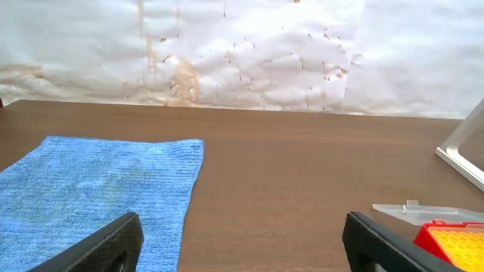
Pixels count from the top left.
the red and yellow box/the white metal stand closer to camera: the red and yellow box
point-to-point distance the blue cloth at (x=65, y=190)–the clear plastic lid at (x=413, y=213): 19.1 inches
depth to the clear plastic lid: 13.2 inches
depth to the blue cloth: 13.4 inches
